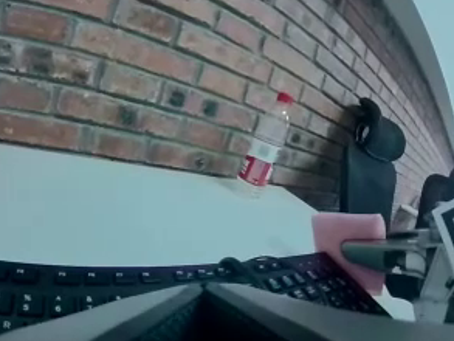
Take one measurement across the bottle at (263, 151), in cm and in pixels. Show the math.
Real span ≈ 21.5 cm
Edges: (248, 193), (286, 93)
Span in pixels = sqrt((286 - 248)^2 + (193 - 93)^2) = 107 px
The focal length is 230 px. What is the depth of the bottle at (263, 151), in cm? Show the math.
Depth = focal length * real span / span in pixels = 230 * 21.5 / 107 = 46.2 cm
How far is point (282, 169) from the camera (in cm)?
65.5
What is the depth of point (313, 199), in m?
0.79
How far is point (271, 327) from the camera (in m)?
0.06
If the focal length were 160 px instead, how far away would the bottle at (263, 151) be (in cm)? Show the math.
Depth = focal length * real span / span in pixels = 160 * 21.5 / 107 = 32.1 cm
